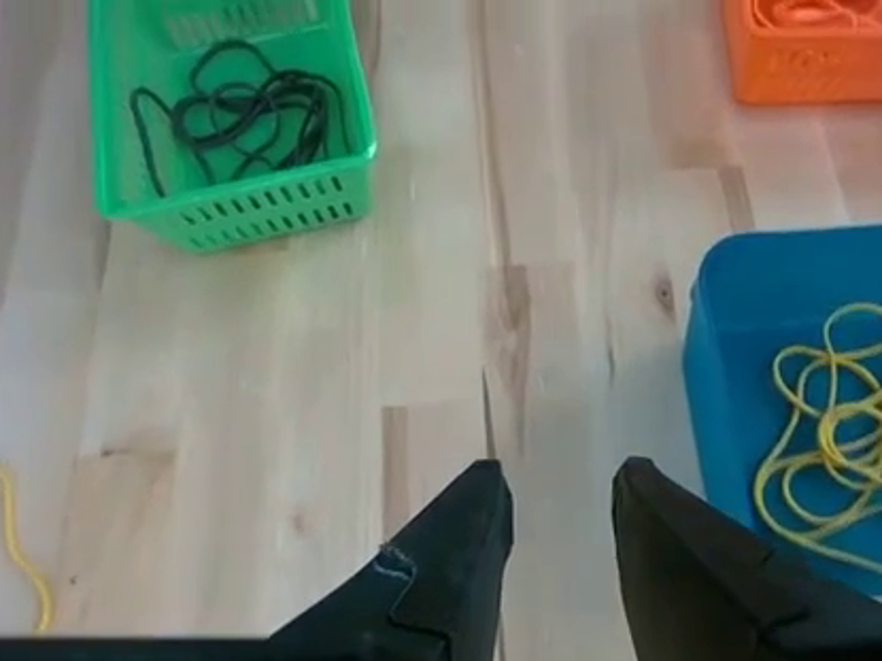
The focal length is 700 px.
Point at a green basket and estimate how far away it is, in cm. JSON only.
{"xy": [151, 35], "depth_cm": 34.6}
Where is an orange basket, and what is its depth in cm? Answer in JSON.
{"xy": [821, 52], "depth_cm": 30.3}
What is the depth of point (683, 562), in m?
0.08
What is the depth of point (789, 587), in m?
0.07
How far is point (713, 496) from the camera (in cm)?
26.3
